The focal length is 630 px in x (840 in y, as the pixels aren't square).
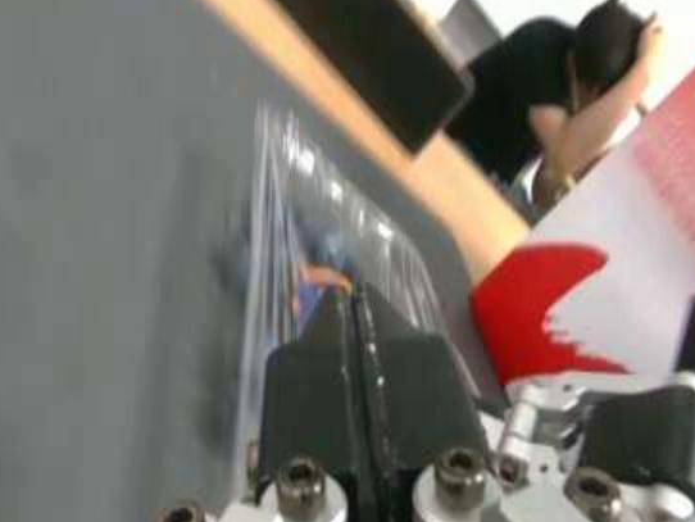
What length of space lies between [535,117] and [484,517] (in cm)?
183.1

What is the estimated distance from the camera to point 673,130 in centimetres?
41.4

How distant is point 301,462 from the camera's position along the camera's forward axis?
0.289 ft

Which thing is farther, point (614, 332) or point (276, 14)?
point (276, 14)

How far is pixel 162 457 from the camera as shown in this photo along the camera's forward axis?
0.625 ft

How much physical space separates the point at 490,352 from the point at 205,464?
308 millimetres

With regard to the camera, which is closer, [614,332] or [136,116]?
[136,116]

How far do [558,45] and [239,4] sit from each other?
1.506m

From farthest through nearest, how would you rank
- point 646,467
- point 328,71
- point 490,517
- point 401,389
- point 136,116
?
point 328,71
point 136,116
point 646,467
point 401,389
point 490,517

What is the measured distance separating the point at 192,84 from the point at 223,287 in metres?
0.125

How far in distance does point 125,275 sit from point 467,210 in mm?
513

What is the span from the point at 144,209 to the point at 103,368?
0.242 ft

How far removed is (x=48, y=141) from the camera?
229mm

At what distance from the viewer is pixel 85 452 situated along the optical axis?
0.171m

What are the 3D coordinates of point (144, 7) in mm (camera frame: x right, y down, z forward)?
(-119, -111, 357)

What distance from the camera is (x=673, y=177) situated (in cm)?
40.1

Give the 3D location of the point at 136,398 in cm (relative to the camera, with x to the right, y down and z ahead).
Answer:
(-6.8, 3.3, 19.5)

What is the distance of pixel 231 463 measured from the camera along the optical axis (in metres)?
0.212

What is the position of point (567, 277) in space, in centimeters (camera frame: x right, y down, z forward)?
(14.9, 0.9, 43.6)

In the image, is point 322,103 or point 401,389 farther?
point 322,103

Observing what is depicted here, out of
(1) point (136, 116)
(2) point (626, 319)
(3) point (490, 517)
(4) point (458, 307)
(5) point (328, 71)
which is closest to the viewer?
(3) point (490, 517)

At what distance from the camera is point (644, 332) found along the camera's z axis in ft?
1.253

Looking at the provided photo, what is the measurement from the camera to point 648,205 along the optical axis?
1.338 ft
